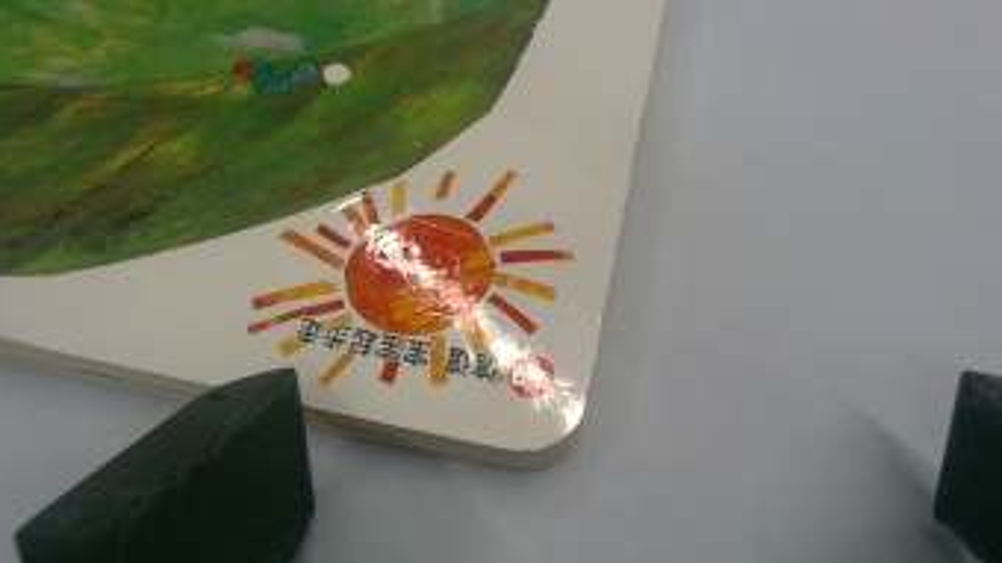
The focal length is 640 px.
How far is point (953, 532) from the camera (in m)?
0.095
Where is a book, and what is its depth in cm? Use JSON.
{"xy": [302, 184], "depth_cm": 11.8}
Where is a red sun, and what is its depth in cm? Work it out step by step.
Position in the image: (419, 269)
Edge pixels: (346, 275), (493, 275)
Span in the image = 493 - 346 = 147 px
True span ≈ 2.5 cm
Depth = focal length × true span / span in the image = 640 × 2.5 / 147 = 10.9 cm
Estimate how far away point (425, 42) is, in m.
0.136
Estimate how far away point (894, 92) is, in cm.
13.7
